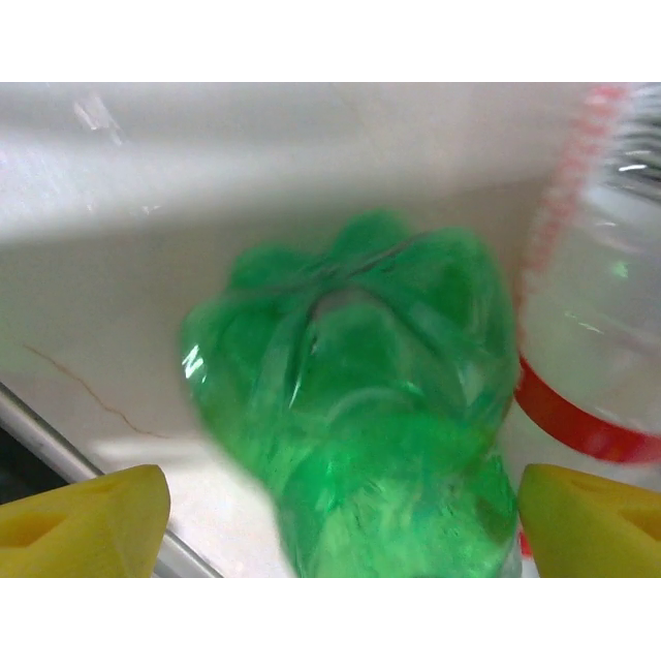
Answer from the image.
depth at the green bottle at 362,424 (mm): 94
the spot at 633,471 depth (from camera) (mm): 153
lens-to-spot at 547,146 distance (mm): 95
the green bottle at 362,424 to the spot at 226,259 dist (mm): 53
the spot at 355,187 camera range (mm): 96
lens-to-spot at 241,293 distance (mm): 106
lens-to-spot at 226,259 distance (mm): 103
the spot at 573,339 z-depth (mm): 123
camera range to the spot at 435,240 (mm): 104
